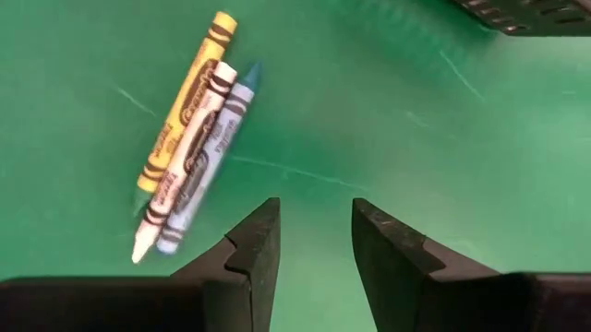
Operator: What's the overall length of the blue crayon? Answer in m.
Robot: The longest measurement of the blue crayon is around 0.091 meters.
